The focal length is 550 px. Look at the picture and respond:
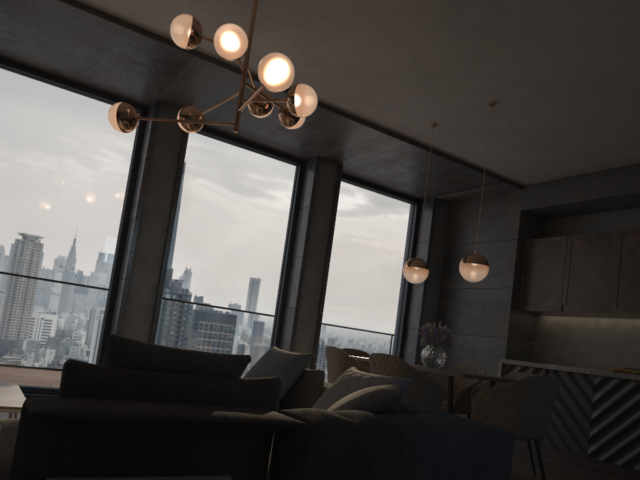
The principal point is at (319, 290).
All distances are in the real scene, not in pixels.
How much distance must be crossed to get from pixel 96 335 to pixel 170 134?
2.14 metres

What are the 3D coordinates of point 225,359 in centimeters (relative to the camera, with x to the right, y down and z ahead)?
(-35, 25, 205)

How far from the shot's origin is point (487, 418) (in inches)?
152

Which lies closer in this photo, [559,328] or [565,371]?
[565,371]

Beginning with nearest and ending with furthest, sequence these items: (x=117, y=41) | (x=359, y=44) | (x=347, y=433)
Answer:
(x=347, y=433) < (x=359, y=44) < (x=117, y=41)

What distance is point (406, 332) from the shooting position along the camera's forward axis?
7512mm

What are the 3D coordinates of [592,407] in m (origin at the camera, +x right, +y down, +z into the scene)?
(2.69, 1.15, 5.43)

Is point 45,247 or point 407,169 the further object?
point 407,169

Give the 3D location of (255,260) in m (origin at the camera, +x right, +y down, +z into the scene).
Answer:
(-0.74, -0.34, 6.37)

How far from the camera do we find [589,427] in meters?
5.44

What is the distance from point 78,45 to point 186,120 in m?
1.87

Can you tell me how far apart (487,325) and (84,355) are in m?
4.58

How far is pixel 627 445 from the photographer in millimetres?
5089

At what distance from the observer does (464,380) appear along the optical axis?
5.42m

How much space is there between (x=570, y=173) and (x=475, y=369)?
8.19 feet

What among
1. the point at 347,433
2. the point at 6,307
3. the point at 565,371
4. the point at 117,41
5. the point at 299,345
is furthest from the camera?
the point at 299,345

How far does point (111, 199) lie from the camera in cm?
552

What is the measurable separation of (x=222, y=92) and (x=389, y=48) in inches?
69.0

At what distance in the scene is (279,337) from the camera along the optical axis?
21.3ft

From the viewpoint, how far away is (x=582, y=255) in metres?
6.04

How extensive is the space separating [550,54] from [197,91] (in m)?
3.05

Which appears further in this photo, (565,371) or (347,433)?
(565,371)

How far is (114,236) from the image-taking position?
5535 mm
